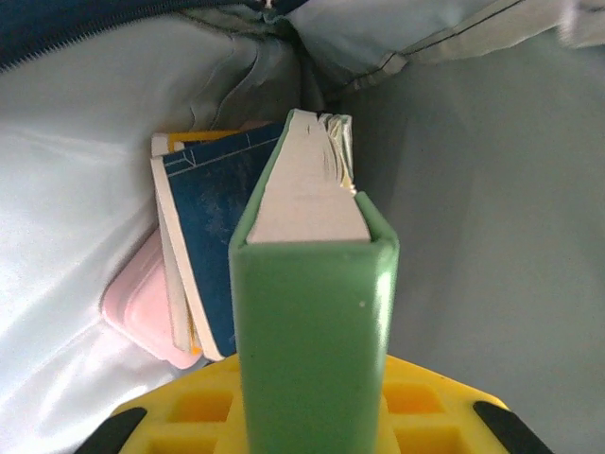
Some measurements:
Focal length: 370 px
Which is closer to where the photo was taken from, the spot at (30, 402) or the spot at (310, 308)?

the spot at (310, 308)

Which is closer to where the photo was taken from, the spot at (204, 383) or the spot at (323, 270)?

the spot at (323, 270)

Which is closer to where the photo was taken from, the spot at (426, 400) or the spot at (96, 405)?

the spot at (426, 400)

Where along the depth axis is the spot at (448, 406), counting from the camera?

63 millimetres

